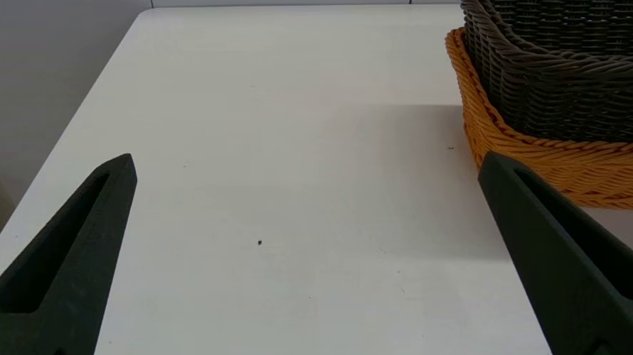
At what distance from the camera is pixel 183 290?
0.33 meters

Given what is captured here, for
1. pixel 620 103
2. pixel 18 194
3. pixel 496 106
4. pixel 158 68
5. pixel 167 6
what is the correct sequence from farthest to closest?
pixel 18 194
pixel 167 6
pixel 158 68
pixel 496 106
pixel 620 103

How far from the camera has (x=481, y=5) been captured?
38.7cm

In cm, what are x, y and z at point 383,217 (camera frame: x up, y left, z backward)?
(-3.4, -5.5, -39.1)

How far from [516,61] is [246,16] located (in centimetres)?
44.6

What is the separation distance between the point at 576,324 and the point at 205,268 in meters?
0.29

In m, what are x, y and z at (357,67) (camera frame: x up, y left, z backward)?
(0.134, -0.049, -0.570)

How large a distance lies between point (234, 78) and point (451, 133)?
255 millimetres

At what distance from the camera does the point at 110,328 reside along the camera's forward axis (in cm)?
30.4

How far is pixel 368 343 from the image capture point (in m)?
0.31

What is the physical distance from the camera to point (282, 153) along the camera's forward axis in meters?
0.45

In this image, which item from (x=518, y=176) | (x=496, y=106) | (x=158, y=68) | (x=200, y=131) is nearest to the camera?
(x=518, y=176)

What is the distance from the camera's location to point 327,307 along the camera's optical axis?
325 millimetres

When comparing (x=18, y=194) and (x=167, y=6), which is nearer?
(x=167, y=6)

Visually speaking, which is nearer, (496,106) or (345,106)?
(496,106)

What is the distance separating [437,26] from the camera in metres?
0.66

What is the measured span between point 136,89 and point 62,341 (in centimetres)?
49.8

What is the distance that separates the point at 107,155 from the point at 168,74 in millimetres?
154

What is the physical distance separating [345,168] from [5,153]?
0.78 metres

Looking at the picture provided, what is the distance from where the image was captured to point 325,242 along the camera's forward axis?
1.208 ft

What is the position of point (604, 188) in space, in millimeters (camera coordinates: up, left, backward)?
(-9, -229, -383)

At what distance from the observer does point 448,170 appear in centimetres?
43.8

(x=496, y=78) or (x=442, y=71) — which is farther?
(x=442, y=71)
